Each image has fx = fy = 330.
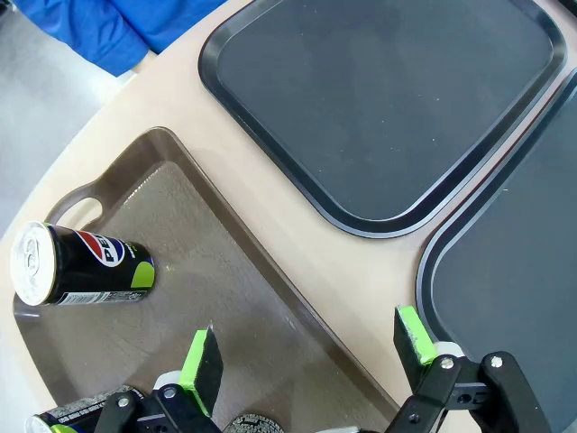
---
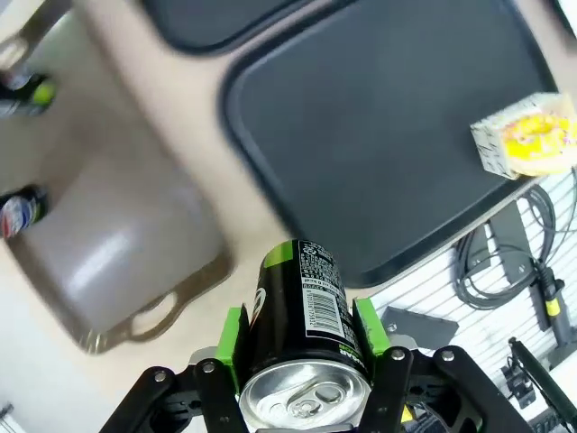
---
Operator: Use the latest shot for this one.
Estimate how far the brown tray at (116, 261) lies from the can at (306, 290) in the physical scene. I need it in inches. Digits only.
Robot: 11.5
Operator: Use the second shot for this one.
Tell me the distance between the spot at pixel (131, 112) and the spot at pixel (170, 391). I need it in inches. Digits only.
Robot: 11.3
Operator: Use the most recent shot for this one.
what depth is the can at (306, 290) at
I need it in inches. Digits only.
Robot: 5.4
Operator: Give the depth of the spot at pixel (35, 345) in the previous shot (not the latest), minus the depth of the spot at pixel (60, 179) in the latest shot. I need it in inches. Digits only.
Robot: -2.2
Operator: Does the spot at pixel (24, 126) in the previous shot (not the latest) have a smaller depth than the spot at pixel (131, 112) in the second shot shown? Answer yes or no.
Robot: no
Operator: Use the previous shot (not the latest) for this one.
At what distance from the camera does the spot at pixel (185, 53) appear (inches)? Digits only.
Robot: 11.3
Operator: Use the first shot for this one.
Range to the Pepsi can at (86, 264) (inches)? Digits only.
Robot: 6.8
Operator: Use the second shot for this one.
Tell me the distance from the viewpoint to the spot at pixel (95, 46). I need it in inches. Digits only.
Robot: 10.7
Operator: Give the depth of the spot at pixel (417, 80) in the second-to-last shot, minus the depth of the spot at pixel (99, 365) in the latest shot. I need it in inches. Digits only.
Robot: -6.3
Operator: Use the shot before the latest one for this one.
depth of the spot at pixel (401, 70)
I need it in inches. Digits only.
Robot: 9.7
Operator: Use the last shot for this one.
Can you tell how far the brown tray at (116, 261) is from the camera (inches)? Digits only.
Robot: 13.5
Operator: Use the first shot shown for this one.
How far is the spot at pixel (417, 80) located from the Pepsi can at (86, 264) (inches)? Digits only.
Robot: 11.2
